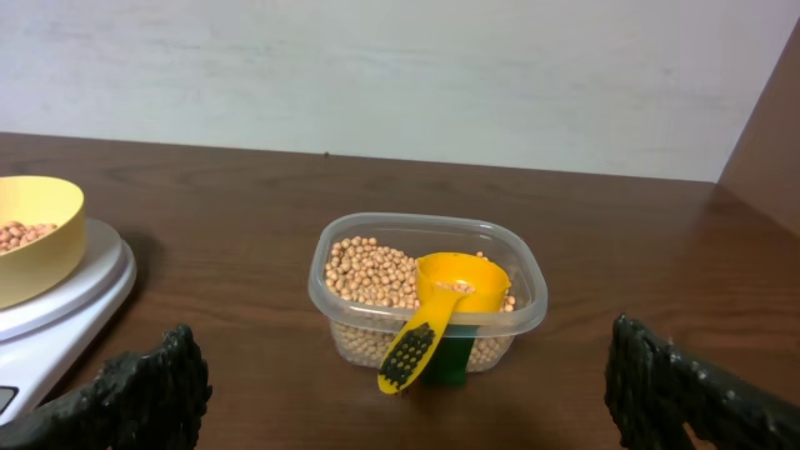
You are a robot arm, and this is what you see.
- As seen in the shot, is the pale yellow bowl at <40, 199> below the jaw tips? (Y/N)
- N
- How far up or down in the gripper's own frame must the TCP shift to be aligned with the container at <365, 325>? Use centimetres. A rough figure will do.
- down 8 cm
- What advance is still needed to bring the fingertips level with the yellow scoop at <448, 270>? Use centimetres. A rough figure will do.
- 20 cm
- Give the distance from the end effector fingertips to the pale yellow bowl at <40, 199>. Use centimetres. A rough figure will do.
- 35 cm
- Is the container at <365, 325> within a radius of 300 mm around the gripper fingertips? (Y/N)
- Y
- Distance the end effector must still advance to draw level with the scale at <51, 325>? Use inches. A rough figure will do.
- 6 in
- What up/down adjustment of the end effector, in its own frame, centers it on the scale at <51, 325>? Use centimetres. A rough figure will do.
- down 10 cm
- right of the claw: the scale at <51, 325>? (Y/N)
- N
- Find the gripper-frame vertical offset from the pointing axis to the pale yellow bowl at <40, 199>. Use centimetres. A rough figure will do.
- down 4 cm
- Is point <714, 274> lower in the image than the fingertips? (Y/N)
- N
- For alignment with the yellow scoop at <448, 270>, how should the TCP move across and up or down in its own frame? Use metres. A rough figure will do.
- right 0.04 m / down 0.09 m
